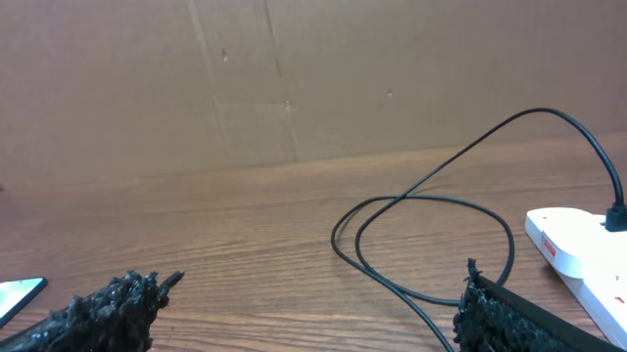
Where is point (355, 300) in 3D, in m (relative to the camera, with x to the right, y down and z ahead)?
(0.044, 0.126, 0.316)

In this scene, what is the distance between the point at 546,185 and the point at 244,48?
531 mm

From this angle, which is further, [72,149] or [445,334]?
[72,149]

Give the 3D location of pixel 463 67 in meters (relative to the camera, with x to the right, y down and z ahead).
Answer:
(0.260, -0.181, 0.537)

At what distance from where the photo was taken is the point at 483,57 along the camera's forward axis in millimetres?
524

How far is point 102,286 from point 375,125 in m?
0.499

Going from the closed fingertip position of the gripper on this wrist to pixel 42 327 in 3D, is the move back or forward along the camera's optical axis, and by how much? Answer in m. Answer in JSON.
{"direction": "back", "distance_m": 0.034}

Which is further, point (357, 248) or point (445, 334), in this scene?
point (357, 248)

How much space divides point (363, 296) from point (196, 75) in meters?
0.515

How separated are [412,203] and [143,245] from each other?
40.2 cm

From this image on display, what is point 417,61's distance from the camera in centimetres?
54.4

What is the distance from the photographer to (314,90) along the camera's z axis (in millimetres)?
594

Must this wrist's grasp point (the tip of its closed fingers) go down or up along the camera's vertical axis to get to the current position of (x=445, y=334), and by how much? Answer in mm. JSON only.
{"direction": "down", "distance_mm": 101}

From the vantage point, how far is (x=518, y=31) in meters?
0.501

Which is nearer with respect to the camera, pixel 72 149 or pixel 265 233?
pixel 265 233

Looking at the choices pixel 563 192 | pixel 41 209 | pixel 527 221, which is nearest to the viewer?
pixel 527 221

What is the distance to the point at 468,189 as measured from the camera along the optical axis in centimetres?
45.9

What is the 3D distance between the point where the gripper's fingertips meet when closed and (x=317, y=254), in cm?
30.1

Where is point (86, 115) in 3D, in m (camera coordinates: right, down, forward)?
(-0.496, -0.130, 0.697)

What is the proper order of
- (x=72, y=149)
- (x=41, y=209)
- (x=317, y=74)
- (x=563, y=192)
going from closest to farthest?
(x=563, y=192)
(x=317, y=74)
(x=41, y=209)
(x=72, y=149)

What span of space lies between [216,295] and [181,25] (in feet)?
1.600

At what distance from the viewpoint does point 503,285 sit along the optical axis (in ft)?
0.985

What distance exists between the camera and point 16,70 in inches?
26.68

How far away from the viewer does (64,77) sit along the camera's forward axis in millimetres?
666

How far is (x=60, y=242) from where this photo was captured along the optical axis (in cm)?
53.3

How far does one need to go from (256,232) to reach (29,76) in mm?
643

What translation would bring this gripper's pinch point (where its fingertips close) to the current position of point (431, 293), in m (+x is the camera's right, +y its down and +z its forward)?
(0.118, 0.082, 0.213)
